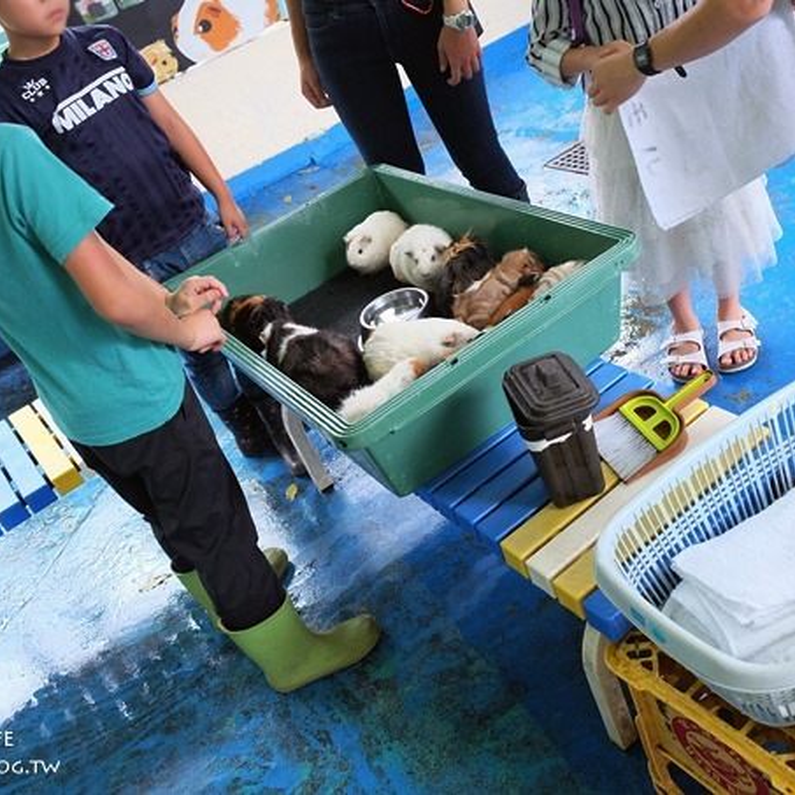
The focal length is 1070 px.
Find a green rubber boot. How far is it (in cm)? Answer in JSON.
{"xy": [304, 646], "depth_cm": 194.5}
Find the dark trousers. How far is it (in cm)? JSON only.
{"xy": [193, 511], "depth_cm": 177.1}
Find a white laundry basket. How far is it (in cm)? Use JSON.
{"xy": [771, 467], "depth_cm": 160.5}
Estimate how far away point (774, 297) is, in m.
2.508
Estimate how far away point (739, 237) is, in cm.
214.4
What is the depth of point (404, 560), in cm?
218.9
